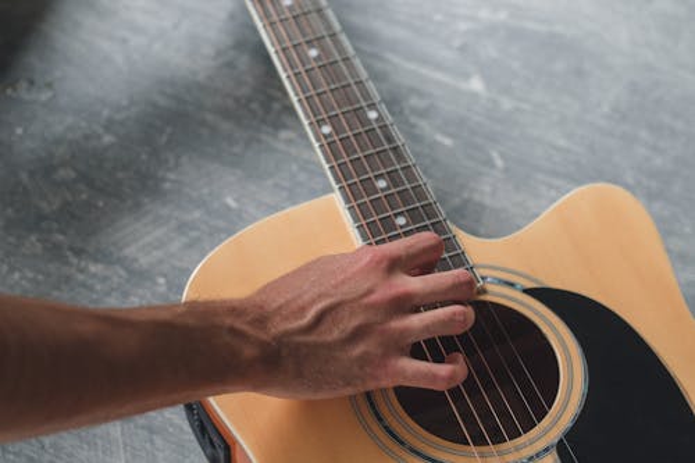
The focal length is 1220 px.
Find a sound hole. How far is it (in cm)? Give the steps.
Location: (489, 381)
Opposite edges: (424, 428), (545, 338)
Span in pixels = √((545 − 424)² + (428 − 338)²) = 151 px
Physical span ≈ 9.3 cm
Distance from the camera = focal length × physical span ÷ span in pixels = 1220 × 9.3 ÷ 151 = 75.1 cm
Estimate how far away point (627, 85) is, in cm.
106.2
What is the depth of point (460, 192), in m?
1.01
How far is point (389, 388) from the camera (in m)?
0.75
